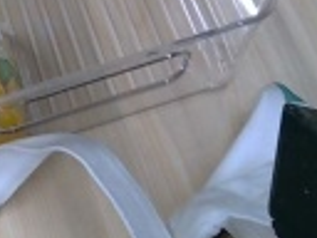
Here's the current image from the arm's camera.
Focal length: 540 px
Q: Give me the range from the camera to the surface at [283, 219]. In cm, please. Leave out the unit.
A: 10.1
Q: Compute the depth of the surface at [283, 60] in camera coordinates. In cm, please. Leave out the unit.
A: 28.7
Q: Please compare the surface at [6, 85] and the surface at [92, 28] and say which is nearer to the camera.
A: surface at [6, 85]
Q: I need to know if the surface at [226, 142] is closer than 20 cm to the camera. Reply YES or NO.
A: NO
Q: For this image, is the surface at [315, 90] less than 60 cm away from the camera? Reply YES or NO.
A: YES
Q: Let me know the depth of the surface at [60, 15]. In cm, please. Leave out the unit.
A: 28.5
